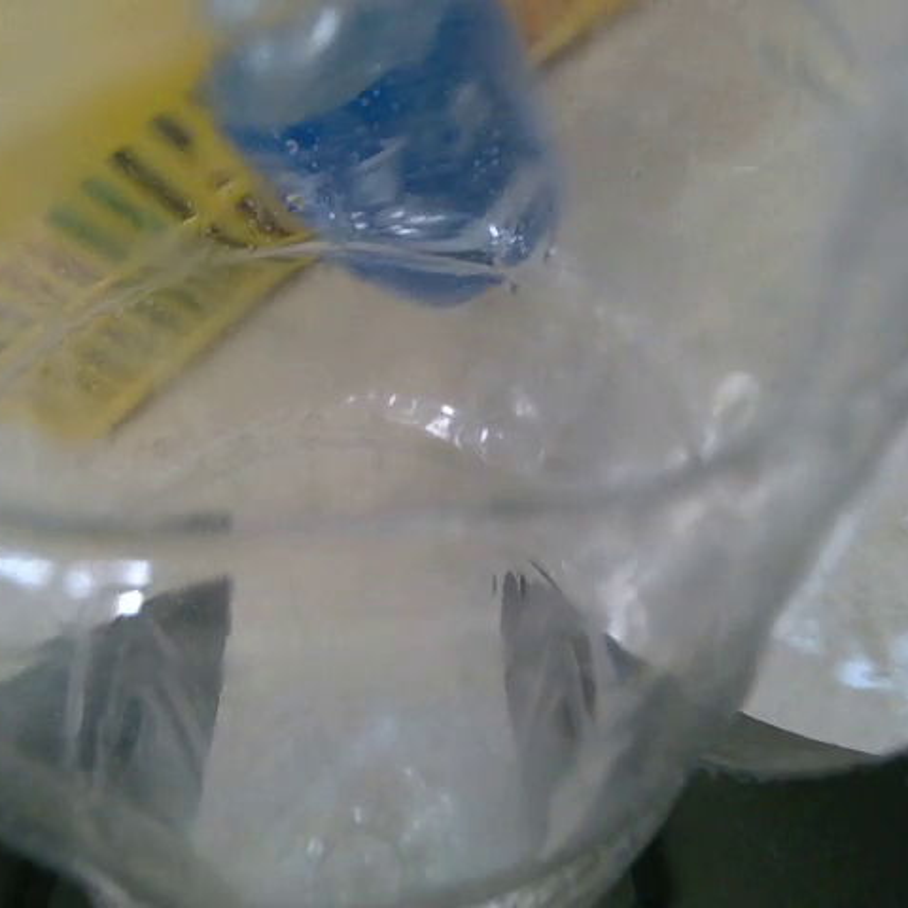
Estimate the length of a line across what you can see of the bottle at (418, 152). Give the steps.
Physical size ≈ 6.8 cm
Edge pixels: (241, 152), (549, 152)
Size in pixels = 549 − 241 = 308 px
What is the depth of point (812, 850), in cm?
4.4
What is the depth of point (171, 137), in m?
0.25
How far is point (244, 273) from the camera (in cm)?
31.1
